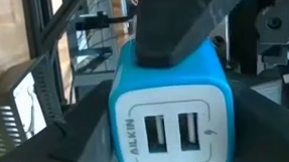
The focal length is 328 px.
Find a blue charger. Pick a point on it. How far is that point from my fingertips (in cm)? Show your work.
Where the fingertips would meet: pixel (175, 95), depth ~ 10.9 cm
Blue charger: pixel (171, 129), depth ~ 8.5 cm
Forward = object depth - fingertip depth = 8.5 - 10.9 = -2.4 cm
Right of the fingertips ~ -0.3 cm
Down from the fingertips ~ 0.5 cm
Total distance = sqrt(forward**2 + right**2 + down**2) = sqrt((-2.4)**2 + (-0.3)**2 + 0.5**2) = 2.5 cm
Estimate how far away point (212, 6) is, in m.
0.102
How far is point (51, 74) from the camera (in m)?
0.473
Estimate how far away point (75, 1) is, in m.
0.495
